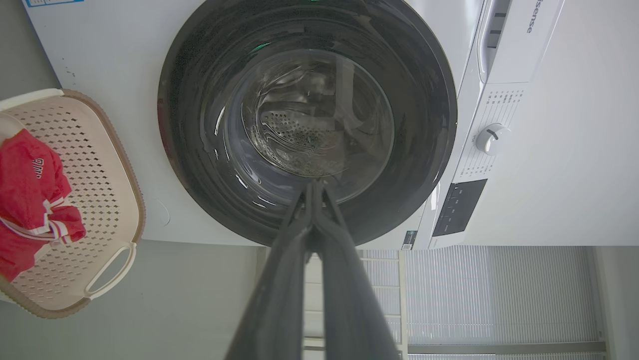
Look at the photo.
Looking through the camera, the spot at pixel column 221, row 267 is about 120.2 cm away.
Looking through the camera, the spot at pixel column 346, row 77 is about 42.3 cm away.
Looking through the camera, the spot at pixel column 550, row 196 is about 56.4 cm away.
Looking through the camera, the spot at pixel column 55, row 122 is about 38.8 cm away.
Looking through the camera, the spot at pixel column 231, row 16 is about 33.2 cm away.
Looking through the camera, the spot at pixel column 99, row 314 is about 54.8 cm away.
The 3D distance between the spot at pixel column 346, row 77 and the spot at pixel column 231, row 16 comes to 19.7 cm.
